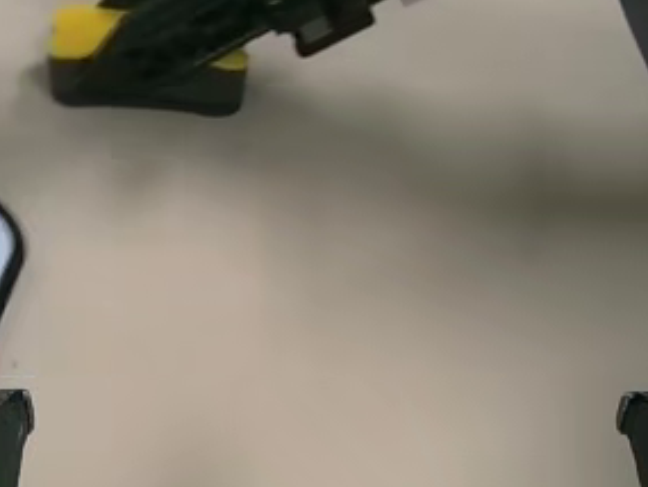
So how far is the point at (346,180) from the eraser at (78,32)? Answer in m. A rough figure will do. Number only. 0.10
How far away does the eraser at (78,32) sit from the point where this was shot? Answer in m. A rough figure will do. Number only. 0.30
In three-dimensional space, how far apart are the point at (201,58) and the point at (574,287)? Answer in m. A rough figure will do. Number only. 0.14
